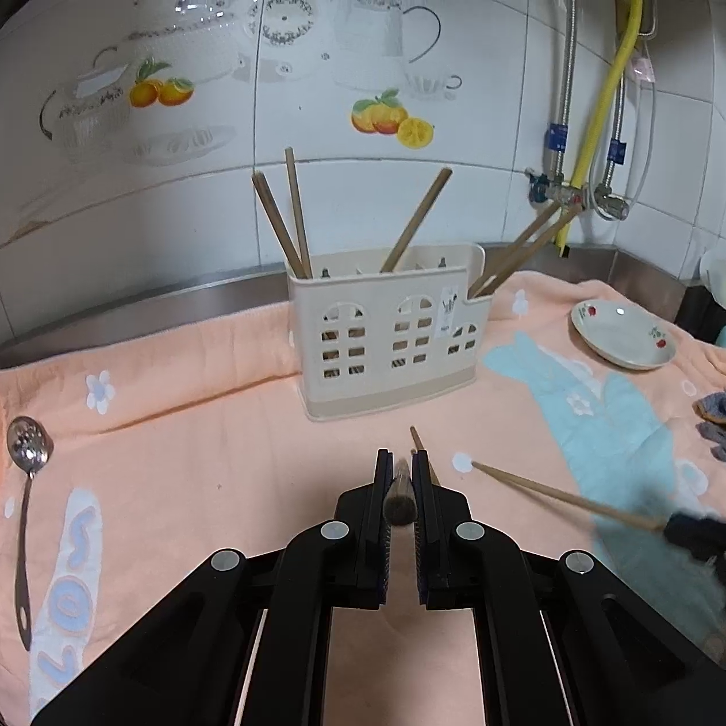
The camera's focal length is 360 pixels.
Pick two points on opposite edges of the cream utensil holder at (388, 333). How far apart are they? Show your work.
True size ~ 15.4 cm
Edges: (387, 247), (396, 405)
Size in pixels = sqrt((396 - 387)**2 + (405 - 247)**2) = 158 px
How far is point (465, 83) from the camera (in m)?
0.310
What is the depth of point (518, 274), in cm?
48.1
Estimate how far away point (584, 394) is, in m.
0.392
